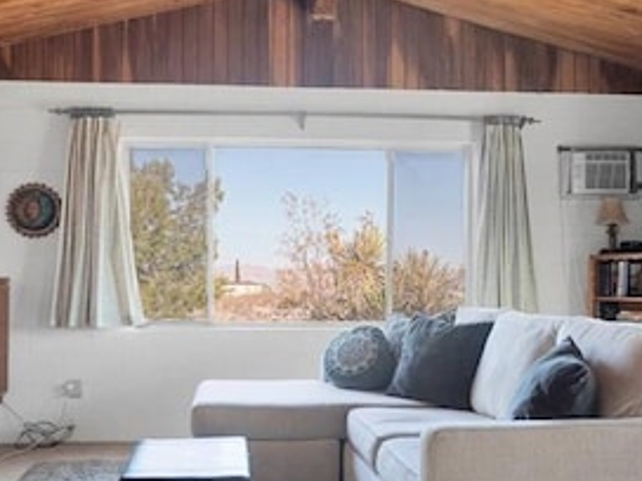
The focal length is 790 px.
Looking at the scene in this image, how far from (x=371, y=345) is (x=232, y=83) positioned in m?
2.02

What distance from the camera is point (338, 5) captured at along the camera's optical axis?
5082 mm

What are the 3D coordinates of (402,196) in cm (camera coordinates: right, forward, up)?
(52, 516, 28)

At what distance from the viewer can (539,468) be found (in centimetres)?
213

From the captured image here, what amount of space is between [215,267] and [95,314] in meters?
0.80

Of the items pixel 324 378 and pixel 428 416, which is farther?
pixel 324 378

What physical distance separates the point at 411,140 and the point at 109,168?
6.26ft

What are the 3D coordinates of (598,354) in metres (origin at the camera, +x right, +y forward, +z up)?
(0.89, 2.57, -0.37)

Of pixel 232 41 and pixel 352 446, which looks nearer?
pixel 352 446

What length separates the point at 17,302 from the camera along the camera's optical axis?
4.76 meters

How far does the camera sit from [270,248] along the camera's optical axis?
503 centimetres

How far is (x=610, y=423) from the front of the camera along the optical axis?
86.3 inches

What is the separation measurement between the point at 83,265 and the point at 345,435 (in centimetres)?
212

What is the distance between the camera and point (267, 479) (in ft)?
11.2

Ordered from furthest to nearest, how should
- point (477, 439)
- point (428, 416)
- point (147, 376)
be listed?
1. point (147, 376)
2. point (428, 416)
3. point (477, 439)

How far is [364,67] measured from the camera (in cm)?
508

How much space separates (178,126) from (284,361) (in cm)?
162

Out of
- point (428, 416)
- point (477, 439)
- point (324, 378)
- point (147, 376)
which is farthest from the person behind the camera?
point (147, 376)

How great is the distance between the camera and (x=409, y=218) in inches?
203

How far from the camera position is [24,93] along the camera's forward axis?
482 centimetres

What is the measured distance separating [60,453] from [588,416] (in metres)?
3.18

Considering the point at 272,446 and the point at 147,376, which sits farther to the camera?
the point at 147,376

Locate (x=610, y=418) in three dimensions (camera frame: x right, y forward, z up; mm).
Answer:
(840, 2309, -522)
